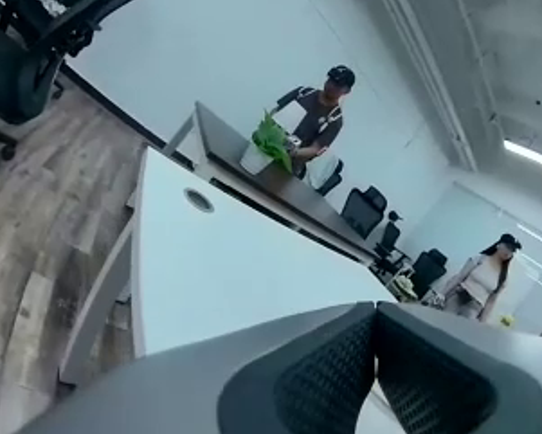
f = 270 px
As far as I can tell, the spot at pixel (134, 121) is 2.73 meters from the camera.
In camera coordinates, the spot at pixel (211, 54) has a depth of 2.59 meters.
The distance from the camera to the spot at pixel (303, 198) is 1.46 meters.
The spot at pixel (368, 60) is at a depth of 2.99 meters.
